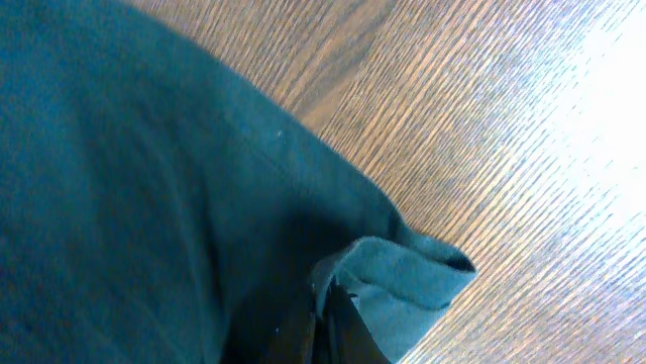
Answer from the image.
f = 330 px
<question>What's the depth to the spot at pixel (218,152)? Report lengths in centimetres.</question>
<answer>about 15.3 cm</answer>
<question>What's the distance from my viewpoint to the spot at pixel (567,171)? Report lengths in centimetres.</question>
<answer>about 12.1 cm</answer>
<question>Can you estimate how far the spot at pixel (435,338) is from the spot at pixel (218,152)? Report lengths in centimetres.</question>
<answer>about 13.0 cm</answer>
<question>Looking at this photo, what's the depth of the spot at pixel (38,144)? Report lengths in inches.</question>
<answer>about 7.1 in</answer>
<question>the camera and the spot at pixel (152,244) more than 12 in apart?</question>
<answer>no</answer>
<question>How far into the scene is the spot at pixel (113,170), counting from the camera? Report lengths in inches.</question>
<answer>about 6.8 in</answer>
